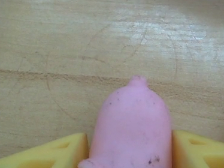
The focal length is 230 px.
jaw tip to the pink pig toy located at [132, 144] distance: 17 mm
